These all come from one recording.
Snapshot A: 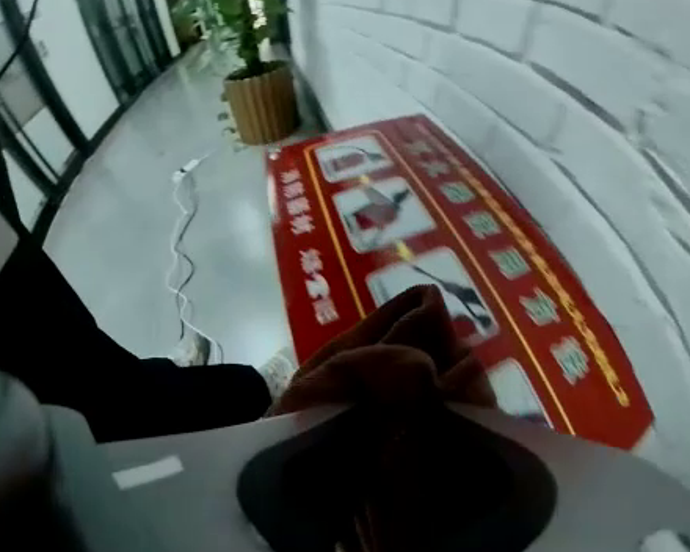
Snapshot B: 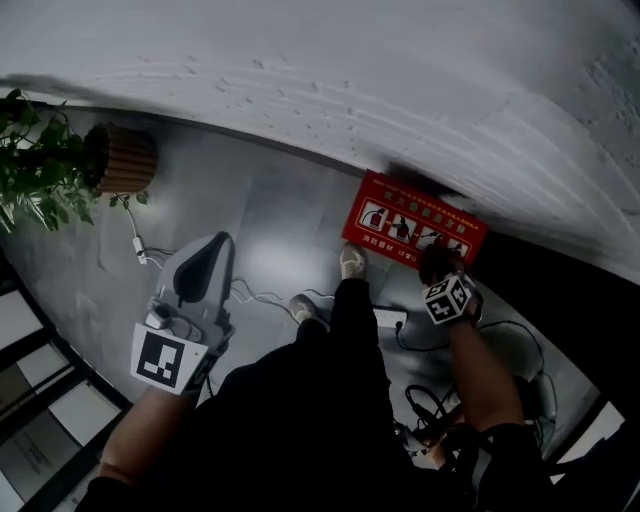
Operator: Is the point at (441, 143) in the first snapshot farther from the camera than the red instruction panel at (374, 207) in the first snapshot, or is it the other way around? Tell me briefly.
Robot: Farther: the point at (441, 143) in the first snapshot
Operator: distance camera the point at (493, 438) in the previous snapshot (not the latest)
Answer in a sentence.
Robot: The camera is 5.3 cm from the point at (493, 438) in the previous snapshot (not the latest).
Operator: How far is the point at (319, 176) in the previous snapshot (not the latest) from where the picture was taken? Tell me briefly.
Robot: 20.2 cm or so.
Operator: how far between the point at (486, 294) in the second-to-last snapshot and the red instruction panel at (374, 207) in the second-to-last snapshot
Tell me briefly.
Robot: Best guess: 10.0 cm.
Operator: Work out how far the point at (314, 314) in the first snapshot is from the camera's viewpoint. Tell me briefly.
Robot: Roughly 13.8 cm.
